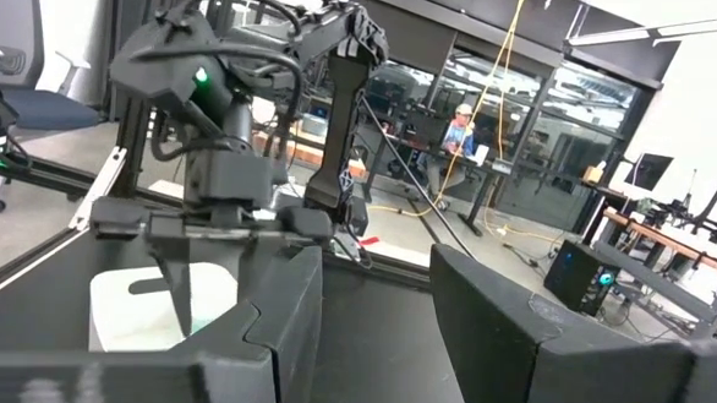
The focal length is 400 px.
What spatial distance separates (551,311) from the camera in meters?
0.070

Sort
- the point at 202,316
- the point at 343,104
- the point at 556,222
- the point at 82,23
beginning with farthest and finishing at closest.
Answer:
the point at 556,222
the point at 82,23
the point at 343,104
the point at 202,316

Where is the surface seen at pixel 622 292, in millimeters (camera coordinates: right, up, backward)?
(2084, -716, -3191)

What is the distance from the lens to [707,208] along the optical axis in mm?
3359

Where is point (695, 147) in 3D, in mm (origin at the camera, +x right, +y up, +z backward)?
(3473, 554, -4159)

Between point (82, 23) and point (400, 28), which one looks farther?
point (400, 28)

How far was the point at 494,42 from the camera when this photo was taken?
426.3 cm

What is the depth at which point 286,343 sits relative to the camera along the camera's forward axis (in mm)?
64

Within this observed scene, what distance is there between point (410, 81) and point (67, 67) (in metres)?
3.115

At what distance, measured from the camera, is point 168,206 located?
71.4cm

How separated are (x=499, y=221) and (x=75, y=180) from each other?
472.8 centimetres

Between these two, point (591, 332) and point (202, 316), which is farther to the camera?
point (202, 316)

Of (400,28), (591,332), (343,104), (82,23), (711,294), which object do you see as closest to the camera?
(591,332)

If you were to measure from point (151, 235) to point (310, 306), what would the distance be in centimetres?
24.2

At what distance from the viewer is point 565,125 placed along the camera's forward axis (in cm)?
486.8

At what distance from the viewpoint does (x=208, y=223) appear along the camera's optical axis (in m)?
0.306

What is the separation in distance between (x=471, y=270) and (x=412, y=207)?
168.65 inches

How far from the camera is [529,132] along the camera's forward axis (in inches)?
184.95

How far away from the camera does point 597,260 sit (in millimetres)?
3059

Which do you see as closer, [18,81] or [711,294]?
[18,81]

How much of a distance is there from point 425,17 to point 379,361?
4.275 metres

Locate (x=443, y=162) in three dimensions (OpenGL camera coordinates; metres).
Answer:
(0.893, 0.414, -4.226)

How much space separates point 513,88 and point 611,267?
7.598 feet
